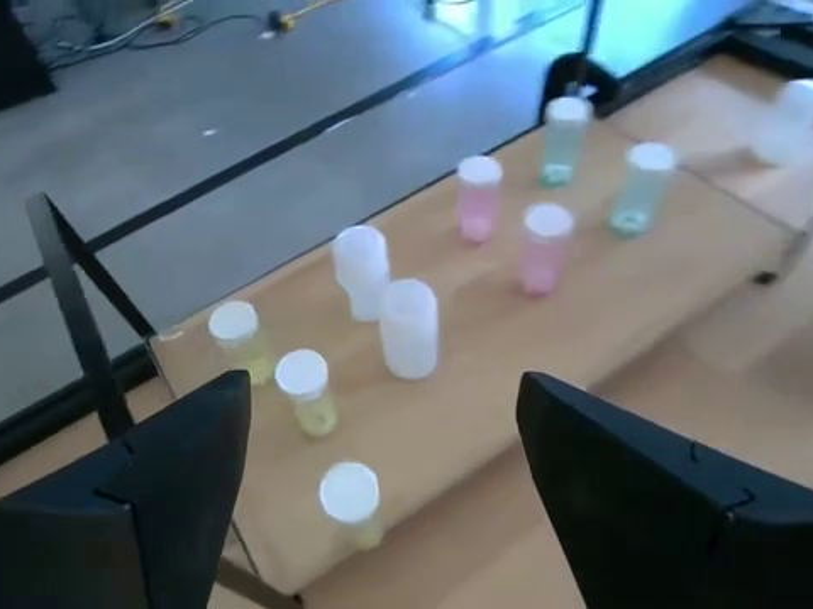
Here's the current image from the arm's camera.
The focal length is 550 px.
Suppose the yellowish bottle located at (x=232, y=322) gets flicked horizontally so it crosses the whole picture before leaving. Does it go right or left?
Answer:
right
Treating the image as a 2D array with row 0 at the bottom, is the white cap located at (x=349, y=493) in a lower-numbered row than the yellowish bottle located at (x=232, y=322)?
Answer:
yes
